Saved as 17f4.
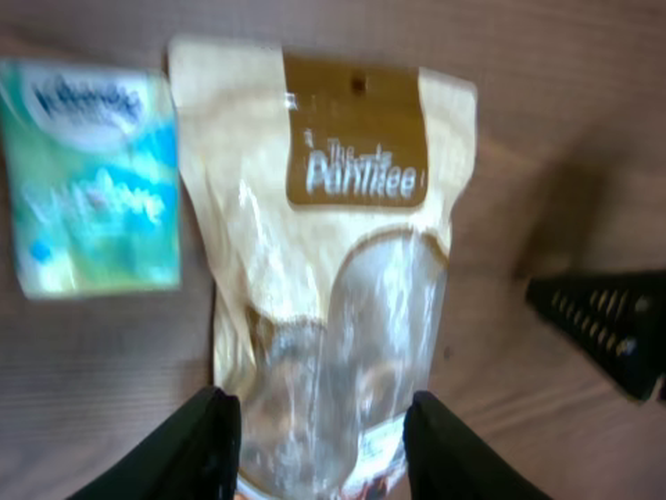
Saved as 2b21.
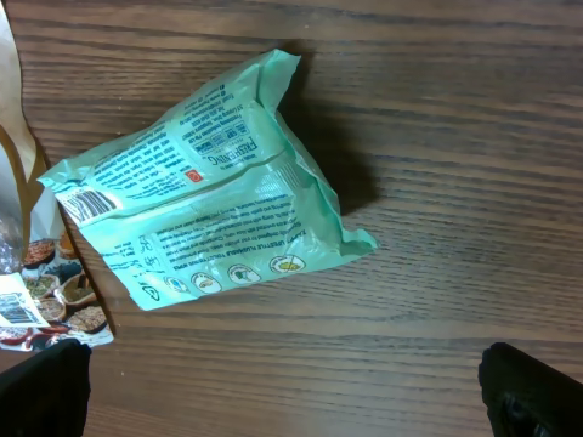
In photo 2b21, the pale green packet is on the left.
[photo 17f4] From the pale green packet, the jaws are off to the right as seen in the photo.
